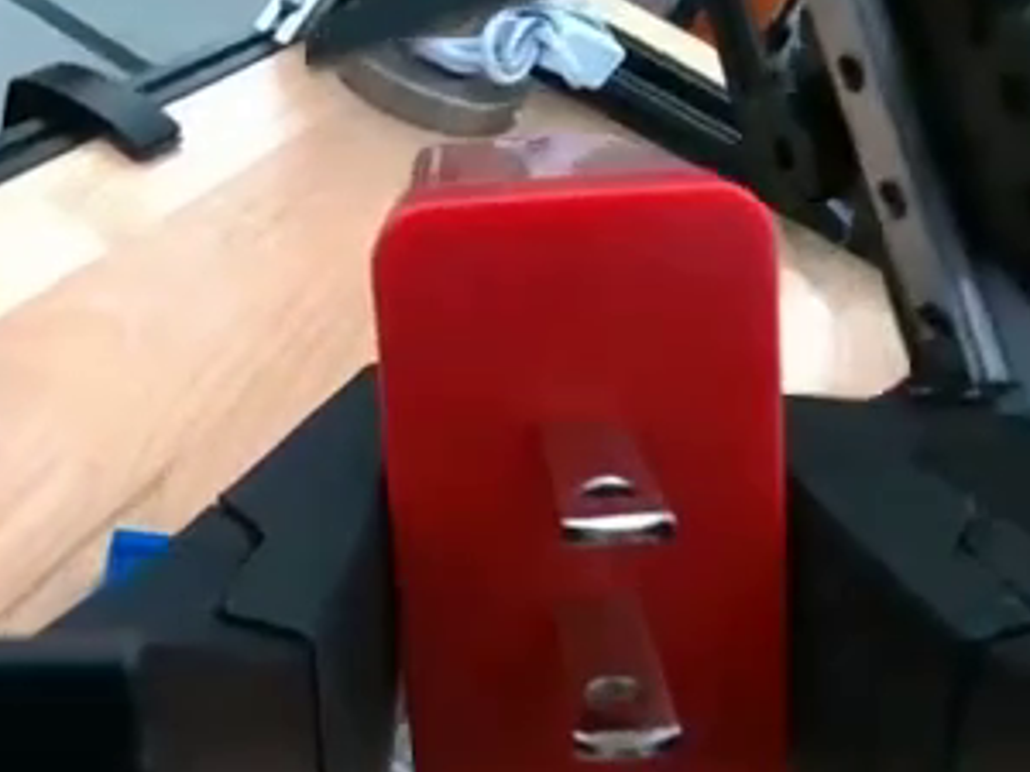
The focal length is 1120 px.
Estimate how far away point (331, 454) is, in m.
0.08
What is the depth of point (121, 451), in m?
0.29
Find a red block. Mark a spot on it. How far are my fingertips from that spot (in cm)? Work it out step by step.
Where the fingertips would meet: pixel (559, 413), depth ~ 10.9 cm
Red block: pixel (575, 262), depth ~ 7.6 cm
Ahead = object depth - fingertip depth = 7.6 - 10.9 = -3.3 cm
Right of the fingertips ~ -0.2 cm
Down from the fingertips ~ -1.6 cm
Distance = sqrt(ahead**2 + right**2 + down**2) = sqrt((-3.3)**2 + (-0.2)**2 + (-1.6)**2) = 3.7 cm
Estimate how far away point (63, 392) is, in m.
0.30
